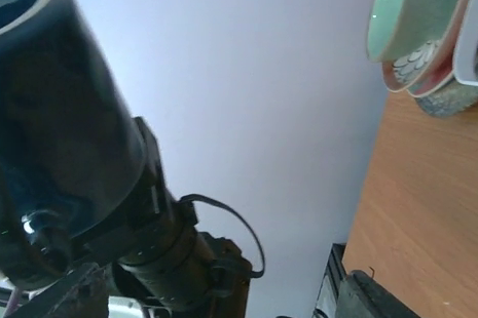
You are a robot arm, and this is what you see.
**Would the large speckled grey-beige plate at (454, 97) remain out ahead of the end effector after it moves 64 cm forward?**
no

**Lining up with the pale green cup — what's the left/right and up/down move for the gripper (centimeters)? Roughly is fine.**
right 17 cm, then up 2 cm

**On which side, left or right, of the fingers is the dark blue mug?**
left

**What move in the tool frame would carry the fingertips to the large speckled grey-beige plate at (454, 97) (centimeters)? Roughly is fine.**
right 22 cm, then down 7 cm, then forward 30 cm

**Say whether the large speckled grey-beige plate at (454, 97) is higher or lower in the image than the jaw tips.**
higher

